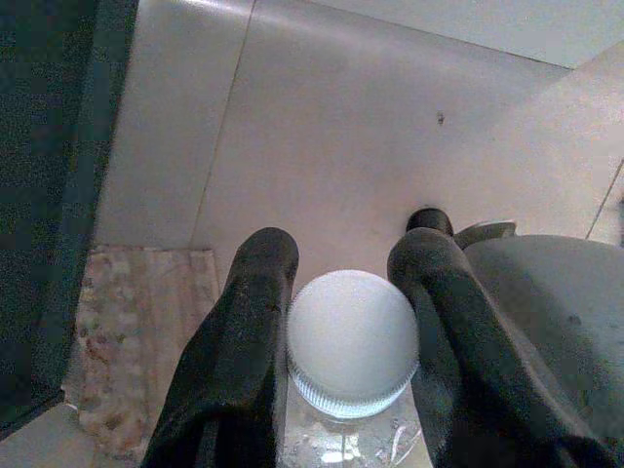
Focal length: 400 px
**Question:** The surface at column 297, row 361 — depth?
**Answer:** 3.0 inches from the camera.

**Question:** The white ribbed cap is how far from the camera?
**Answer:** Close to 3.0 inches.

**Question:** Give me the direct distance from the surface at column 459, row 39 to the surface at column 288, row 198.
**Answer:** Close to 12.8 inches.

